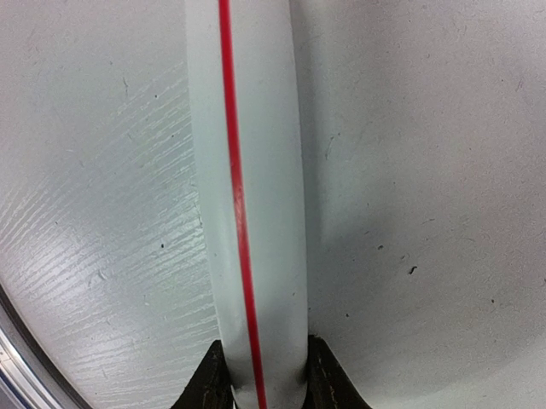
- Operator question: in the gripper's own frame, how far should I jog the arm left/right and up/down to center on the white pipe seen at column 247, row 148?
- left 7 millimetres, up 69 millimetres
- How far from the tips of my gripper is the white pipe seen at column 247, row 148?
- 70 millimetres
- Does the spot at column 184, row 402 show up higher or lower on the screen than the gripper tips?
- lower
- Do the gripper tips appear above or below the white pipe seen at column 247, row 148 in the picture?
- below
